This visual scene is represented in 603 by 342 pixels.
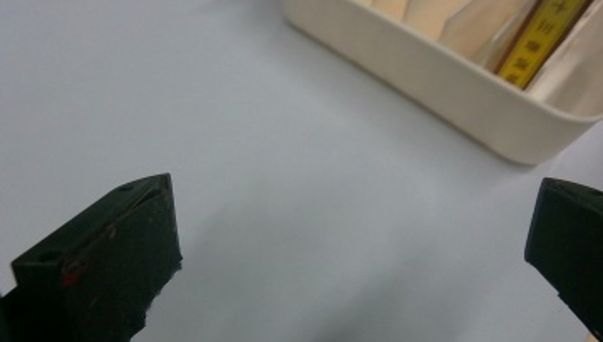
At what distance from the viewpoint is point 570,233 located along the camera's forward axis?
76mm

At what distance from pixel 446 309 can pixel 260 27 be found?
23.2cm

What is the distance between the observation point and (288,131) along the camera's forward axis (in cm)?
22.5

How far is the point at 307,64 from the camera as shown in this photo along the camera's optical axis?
26.1cm

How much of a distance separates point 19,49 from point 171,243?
0.258m

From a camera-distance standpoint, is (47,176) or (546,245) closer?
(546,245)

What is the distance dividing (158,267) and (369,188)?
142mm

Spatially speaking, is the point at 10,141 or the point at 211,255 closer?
the point at 211,255

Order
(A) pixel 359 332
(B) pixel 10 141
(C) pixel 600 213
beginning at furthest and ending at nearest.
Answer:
(B) pixel 10 141, (A) pixel 359 332, (C) pixel 600 213

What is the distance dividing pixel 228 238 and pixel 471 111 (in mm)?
150

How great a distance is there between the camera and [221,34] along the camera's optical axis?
276 millimetres

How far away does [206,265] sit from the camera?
0.177 metres

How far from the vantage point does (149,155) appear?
0.697 feet

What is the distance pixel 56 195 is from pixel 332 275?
15.0cm

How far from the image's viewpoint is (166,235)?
0.275 feet

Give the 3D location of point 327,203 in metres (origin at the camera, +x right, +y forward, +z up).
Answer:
(0.014, 0.197, -0.018)

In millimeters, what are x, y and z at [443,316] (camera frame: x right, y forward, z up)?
(66, 165, -68)

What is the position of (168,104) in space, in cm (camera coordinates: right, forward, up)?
(-8.4, 23.4, 4.2)

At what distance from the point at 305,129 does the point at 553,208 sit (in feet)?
0.522

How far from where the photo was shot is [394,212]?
19.6 cm

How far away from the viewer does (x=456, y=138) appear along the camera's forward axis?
22.6cm

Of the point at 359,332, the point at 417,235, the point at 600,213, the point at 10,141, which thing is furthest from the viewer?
the point at 10,141
